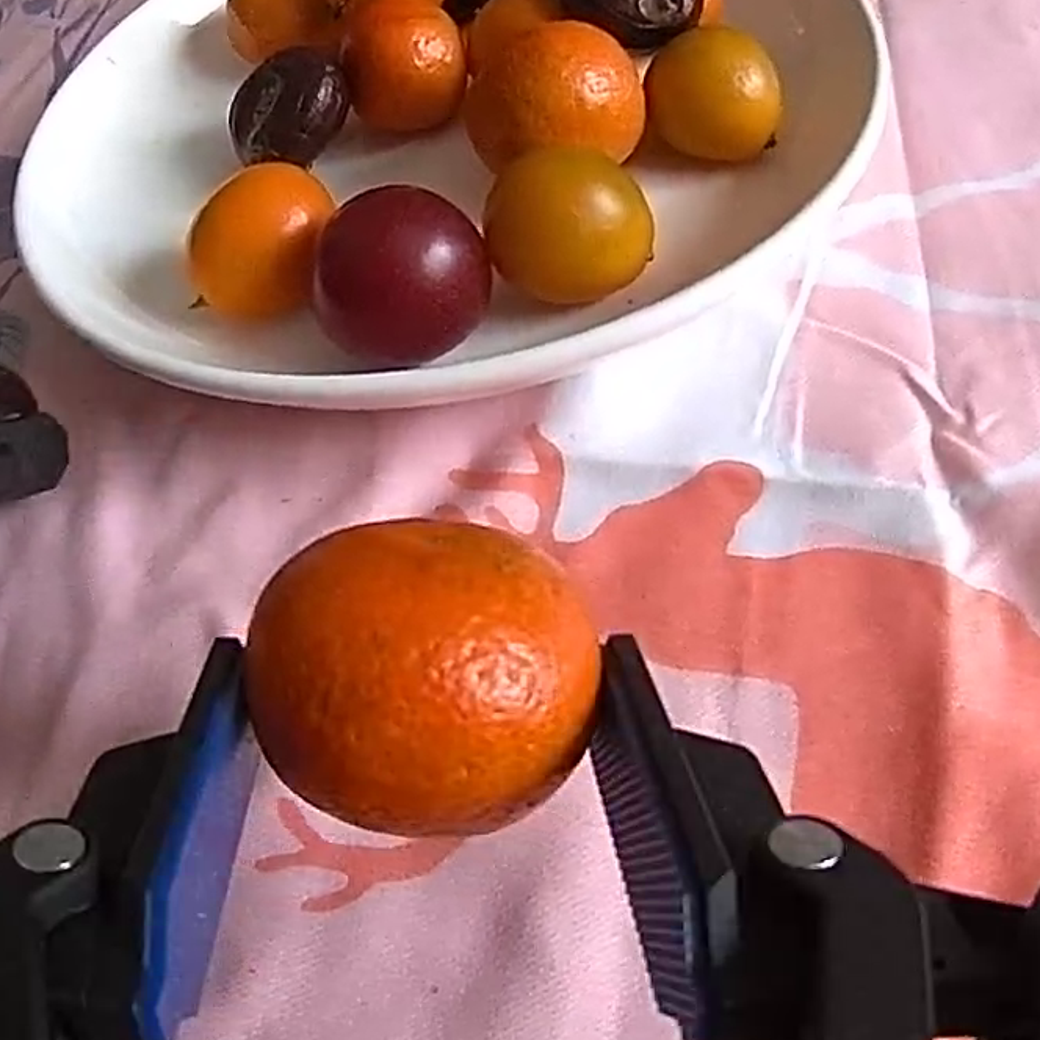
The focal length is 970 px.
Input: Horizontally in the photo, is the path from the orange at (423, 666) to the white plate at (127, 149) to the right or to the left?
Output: Left
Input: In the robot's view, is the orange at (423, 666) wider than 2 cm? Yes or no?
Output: Yes
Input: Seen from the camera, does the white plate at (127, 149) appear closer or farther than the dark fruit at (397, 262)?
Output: Farther
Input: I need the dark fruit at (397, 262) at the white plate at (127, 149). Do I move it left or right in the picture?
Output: Left
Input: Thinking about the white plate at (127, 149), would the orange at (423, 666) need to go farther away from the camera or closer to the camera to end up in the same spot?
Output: Farther
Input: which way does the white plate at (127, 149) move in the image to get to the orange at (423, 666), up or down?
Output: Down
